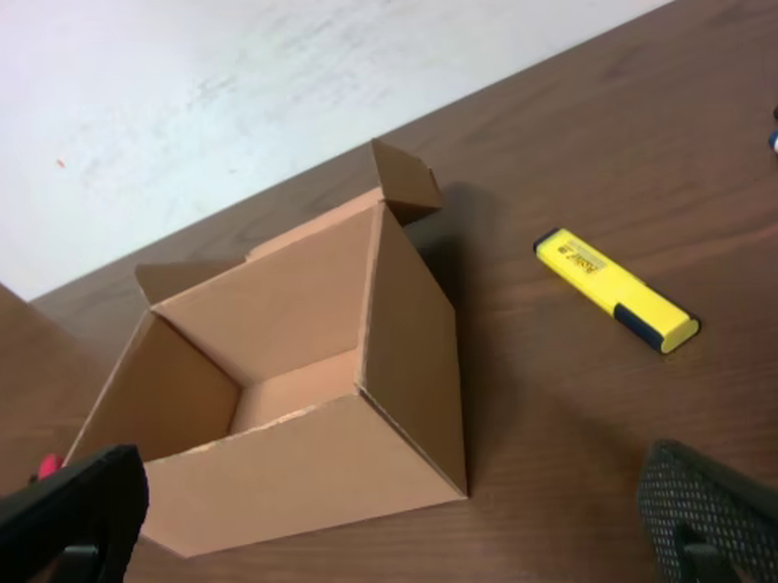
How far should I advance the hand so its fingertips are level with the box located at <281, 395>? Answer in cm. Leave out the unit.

25.0

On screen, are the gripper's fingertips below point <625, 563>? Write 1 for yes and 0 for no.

0

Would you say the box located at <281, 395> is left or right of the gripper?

left

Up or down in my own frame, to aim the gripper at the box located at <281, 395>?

down

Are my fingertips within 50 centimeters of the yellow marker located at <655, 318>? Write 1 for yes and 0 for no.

1

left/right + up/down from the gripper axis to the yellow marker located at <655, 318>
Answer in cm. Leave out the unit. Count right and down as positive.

[12.9, 4.7]

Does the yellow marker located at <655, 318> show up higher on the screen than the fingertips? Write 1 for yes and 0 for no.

1

